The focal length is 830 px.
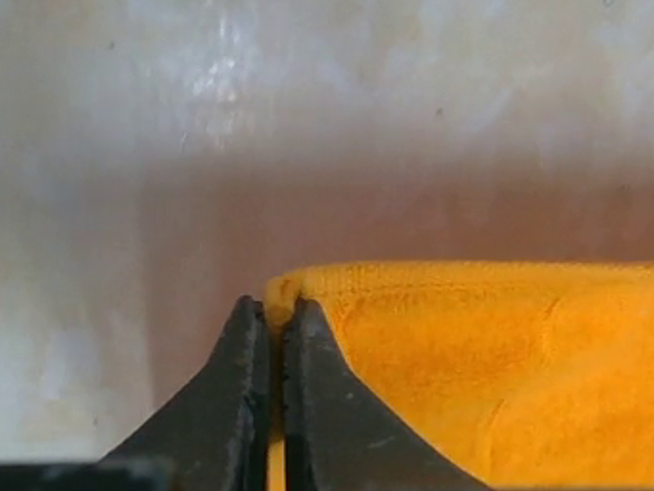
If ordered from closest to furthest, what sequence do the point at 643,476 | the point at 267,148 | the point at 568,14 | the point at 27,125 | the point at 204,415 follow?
1. the point at 204,415
2. the point at 27,125
3. the point at 267,148
4. the point at 568,14
5. the point at 643,476

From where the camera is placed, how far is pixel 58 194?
16.5 centimetres

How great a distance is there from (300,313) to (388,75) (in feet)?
0.28

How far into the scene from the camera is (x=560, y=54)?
0.23m

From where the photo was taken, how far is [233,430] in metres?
0.09

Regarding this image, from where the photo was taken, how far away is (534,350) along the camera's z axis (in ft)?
0.82

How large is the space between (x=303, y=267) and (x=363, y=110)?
4.1 cm

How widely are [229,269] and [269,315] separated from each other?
5.6cm

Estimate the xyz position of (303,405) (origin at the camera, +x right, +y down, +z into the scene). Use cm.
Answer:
(-0.3, 1.9, 9.7)

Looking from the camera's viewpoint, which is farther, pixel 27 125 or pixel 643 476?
pixel 643 476

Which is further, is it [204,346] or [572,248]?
[572,248]

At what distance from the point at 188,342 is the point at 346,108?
66 mm

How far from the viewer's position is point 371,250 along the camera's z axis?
214 millimetres

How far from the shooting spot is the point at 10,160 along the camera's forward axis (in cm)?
15.8

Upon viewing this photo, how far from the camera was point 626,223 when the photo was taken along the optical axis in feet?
0.87

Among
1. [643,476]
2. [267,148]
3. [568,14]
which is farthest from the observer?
[643,476]

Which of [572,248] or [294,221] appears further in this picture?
[572,248]

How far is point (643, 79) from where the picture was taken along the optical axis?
0.25 m

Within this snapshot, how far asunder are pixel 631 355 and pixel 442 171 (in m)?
0.10

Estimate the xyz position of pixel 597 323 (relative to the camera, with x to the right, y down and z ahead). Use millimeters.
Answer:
(82, 24, 259)

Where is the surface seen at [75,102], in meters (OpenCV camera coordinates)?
(-0.050, -0.028, 0.161)

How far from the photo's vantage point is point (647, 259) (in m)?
0.28
